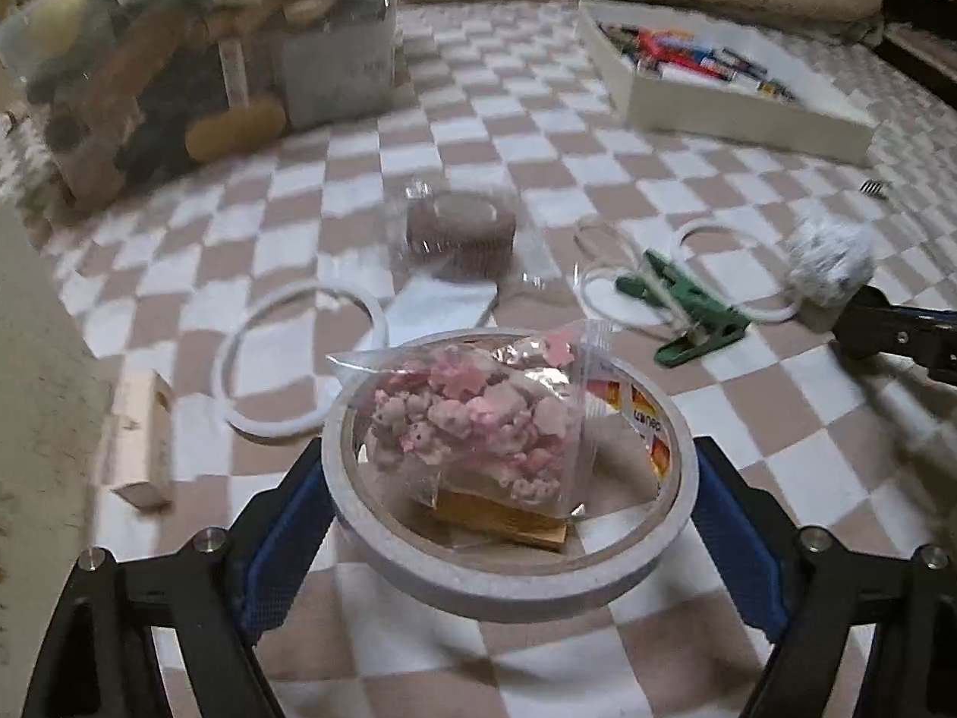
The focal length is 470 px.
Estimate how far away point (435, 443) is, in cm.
9.6
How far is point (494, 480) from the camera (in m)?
0.10
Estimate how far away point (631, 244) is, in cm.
24.0
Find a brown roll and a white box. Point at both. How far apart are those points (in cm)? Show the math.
Brown roll: pixel (459, 230), depth ≈ 20.1 cm
White box: pixel (826, 124), depth ≈ 32.4 cm
Difference in the image plane ≈ 33.9 cm
Depth difference = 32.4 − 20.1 = 12.3 cm
Distance = √(difference in the image plane² + depth difference²) = √(33.9² + 12.3²) = 36.1 cm
